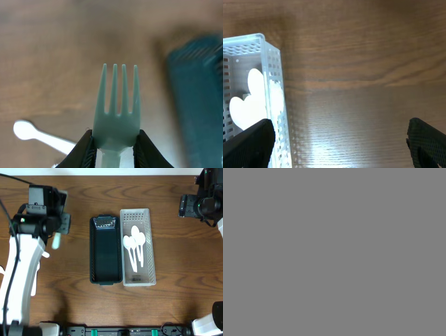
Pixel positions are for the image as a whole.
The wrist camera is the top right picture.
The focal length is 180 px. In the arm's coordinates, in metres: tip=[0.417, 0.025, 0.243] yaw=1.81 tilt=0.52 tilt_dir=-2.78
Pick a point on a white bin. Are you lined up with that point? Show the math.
White bin: pixel (233, 102)
Where the gripper would land: (347, 96)
Gap right in the picture ≈ -0.215 m
Gap up in the picture ≈ -0.010 m
Picture right, in the arm's axes = (cos(yaw), sin(yaw)) = (cos(1.81), sin(1.81)) = (-0.237, 0.972)
Picture up, in the arm's axes = (-sin(yaw), cos(yaw)) = (-0.972, -0.237)
Move = gap right * picture right + gap up * picture up = -0.215 * (-0.237, 0.972) + (-0.010) * (-0.972, -0.237) = (0.061, -0.207) m
Target = tip + move = (0.417, 0.025) + (0.061, -0.207) = (0.478, -0.182) m
Length of the move = sqrt(0.061^2 + (-0.207)^2) = 0.216 m
Lined up (within 0.02 m)? 0.216 >= 0.02, so no
